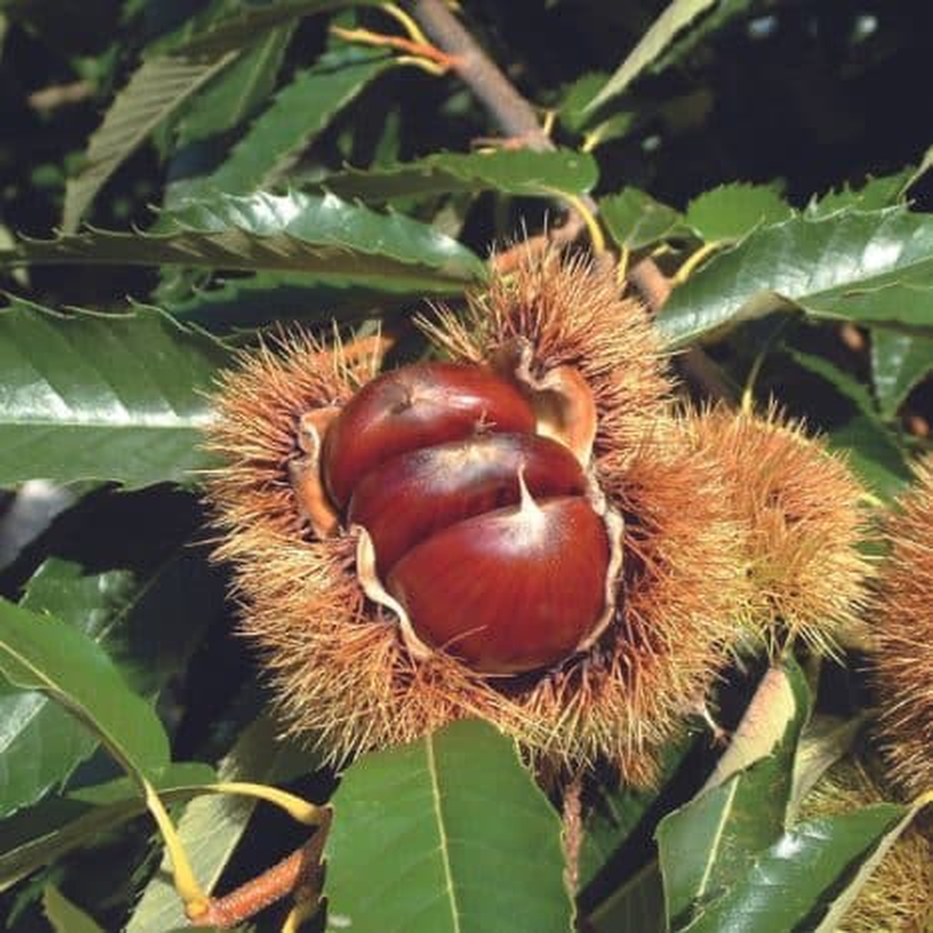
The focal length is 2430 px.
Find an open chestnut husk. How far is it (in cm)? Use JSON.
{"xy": [483, 529], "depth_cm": 37.4}
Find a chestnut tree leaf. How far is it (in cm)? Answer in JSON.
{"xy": [473, 175], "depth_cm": 46.7}
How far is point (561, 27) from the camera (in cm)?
60.3
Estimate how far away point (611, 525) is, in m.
0.385
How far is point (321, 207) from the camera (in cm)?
46.2
